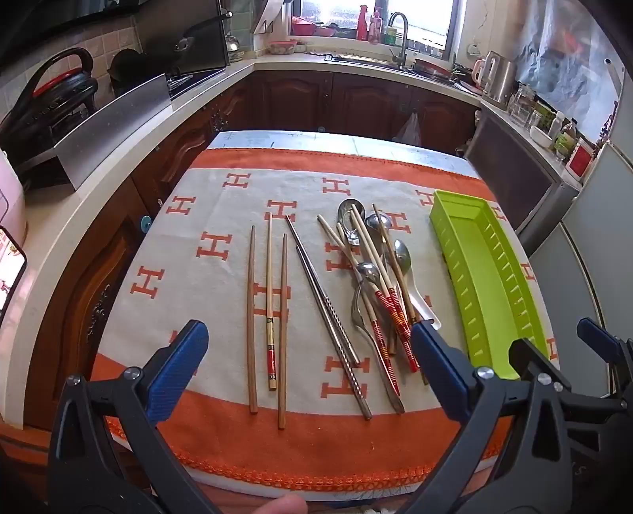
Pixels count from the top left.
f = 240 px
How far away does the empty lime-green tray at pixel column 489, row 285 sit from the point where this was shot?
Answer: It's roughly 28.9 cm from the lens.
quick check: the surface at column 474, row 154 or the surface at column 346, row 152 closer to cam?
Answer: Going with the surface at column 346, row 152.
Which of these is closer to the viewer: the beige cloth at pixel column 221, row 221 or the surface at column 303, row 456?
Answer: Looks like the surface at column 303, row 456.
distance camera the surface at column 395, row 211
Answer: I'd say 37.4 cm.
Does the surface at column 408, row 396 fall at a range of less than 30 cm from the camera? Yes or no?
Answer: yes
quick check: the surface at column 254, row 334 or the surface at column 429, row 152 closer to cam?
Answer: The surface at column 254, row 334 sits closer.
